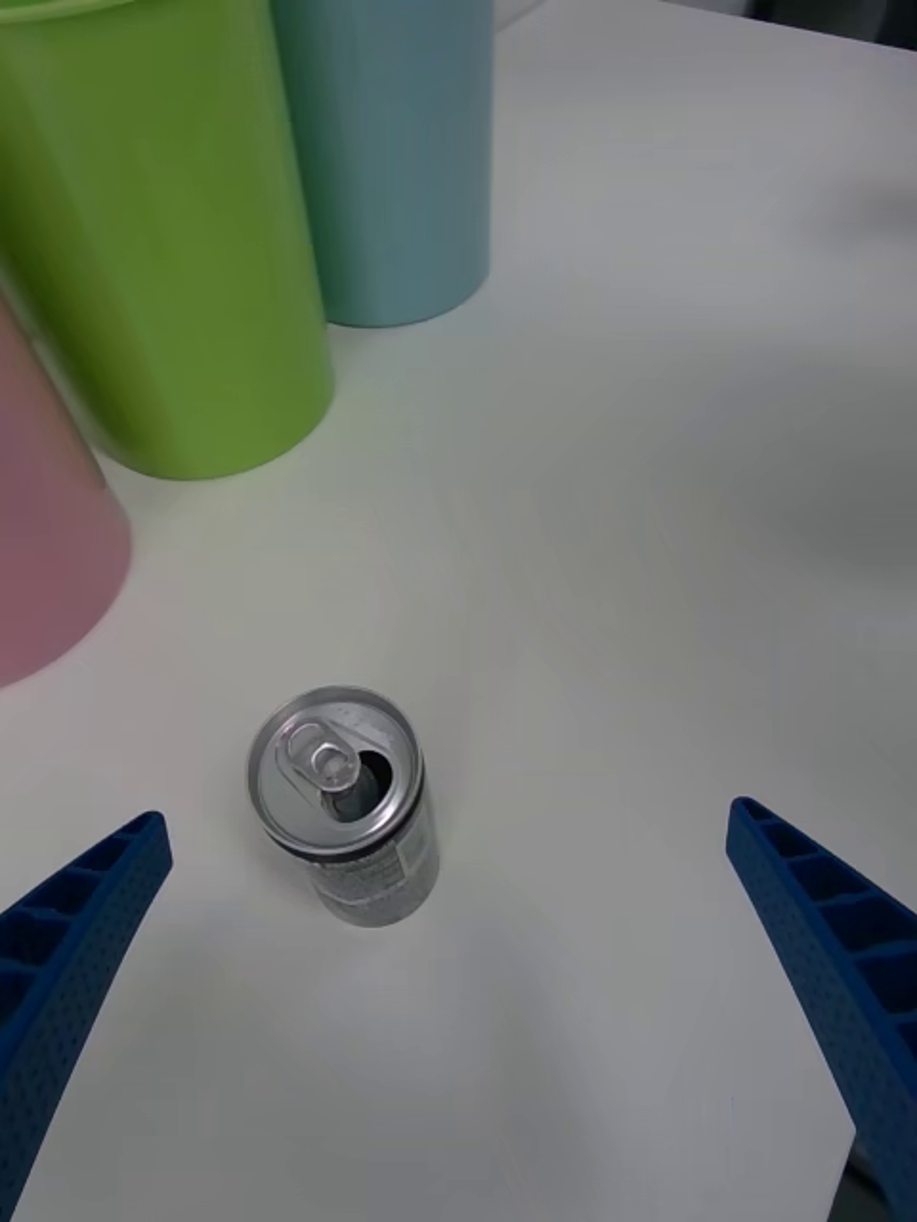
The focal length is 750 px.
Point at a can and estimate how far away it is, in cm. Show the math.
Pixel: (352, 787)
Opposite edges: (271, 834), (425, 783)
Span in the image = sqrt((425 - 271)^2 + (834 - 783)^2) = 162 px
Actual span ≈ 4.6 cm
Depth = focal length * actual span / span in the image = 750 * 4.6 / 162 = 21.3 cm
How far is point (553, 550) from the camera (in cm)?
38.9
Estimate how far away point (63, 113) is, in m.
0.265
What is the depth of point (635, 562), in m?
0.382
